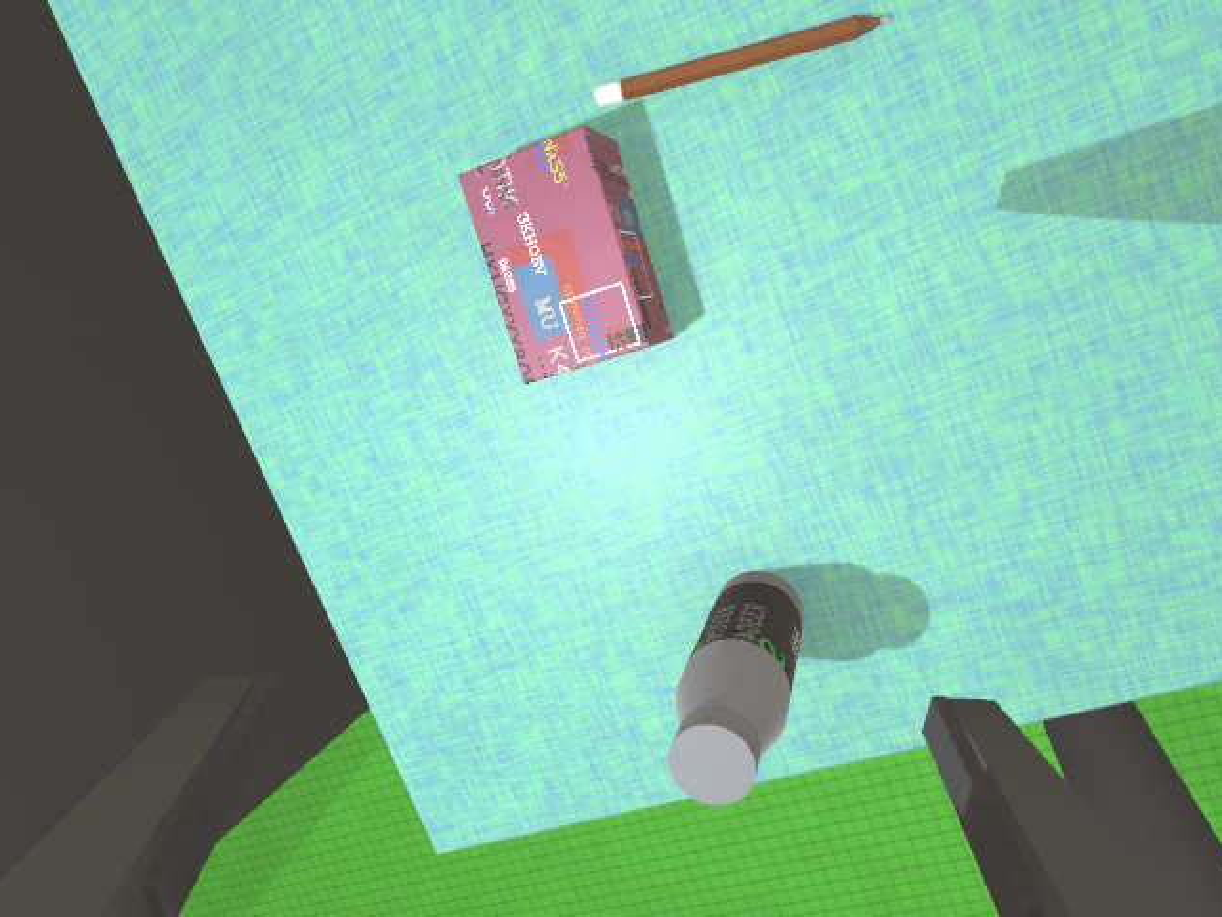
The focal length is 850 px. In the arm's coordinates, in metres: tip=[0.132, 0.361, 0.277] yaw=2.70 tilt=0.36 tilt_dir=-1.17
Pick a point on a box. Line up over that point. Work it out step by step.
Box: at (566, 253)
Where the gripper would land: (778, 415)
Offset right in the image ≈ -0.089 m
Offset up in the image ≈ 0.069 m
Image right, in the arm's axes = (cos(yaw), sin(yaw)) = (cos(2.70), sin(2.70)) = (-0.904, 0.427)
Image up, in the arm's axes = (-sin(yaw), cos(yaw)) = (-0.427, -0.904)
Move = offset right × image right + offset up × image up = -0.089 × (-0.904, 0.427) + 0.069 × (-0.427, -0.904) = (0.051, -0.100) m
Goal = tip + move = (0.132, 0.361) + (0.051, -0.100) = (0.183, 0.261) m
Distance to move = √(0.051² + (-0.100)²) = 0.112 m
Lined up before the move (within 0.02 m)? 0.112 ≥ 0.02, so no
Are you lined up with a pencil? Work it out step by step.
Pencil: at (736, 60)
Where the gripper would land: (778, 415)
Offset right in the image ≈ -0.029 m
Offset up in the image ≈ 0.150 m
Image right, in the arm's axes = (cos(yaw), sin(yaw)) = (cos(2.70), sin(2.70)) = (-0.904, 0.427)
Image up, in the arm's axes = (-sin(yaw), cos(yaw)) = (-0.427, -0.904)
Move = offset right × image right + offset up × image up = -0.029 × (-0.904, 0.427) + 0.150 × (-0.427, -0.904) = (-0.038, -0.148) m
Goal = tip + move = (0.132, 0.361) + (-0.038, -0.148) = (0.094, 0.213) m
Distance to move = √((-0.038)² + (-0.148)²) = 0.153 m
Lined up (within 0.02 m)? 0.153 ≥ 0.02, so no
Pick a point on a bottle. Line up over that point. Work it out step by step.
Bottle: at (736, 688)
Where the gripper would land: (778, 415)
Offset right in the image ≈ 0.002 m
Offset up in the image ≈ -0.081 m
Image right, in the arm's axes = (cos(yaw), sin(yaw)) = (cos(2.70), sin(2.70)) = (-0.904, 0.427)
Image up, in the arm's axes = (-sin(yaw), cos(yaw)) = (-0.427, -0.904)
Move = offset right × image right + offset up × image up = 0.002 × (-0.904, 0.427) + (-0.081) × (-0.427, -0.904) = (0.033, 0.074) m
Goal = tip + move = (0.132, 0.361) + (0.033, 0.074) = (0.165, 0.435) m
Distance to move = √(0.033² + 0.074²) = 0.081 m
Lined up before the move (within 0.02 m)? 0.081 ≥ 0.02, so no
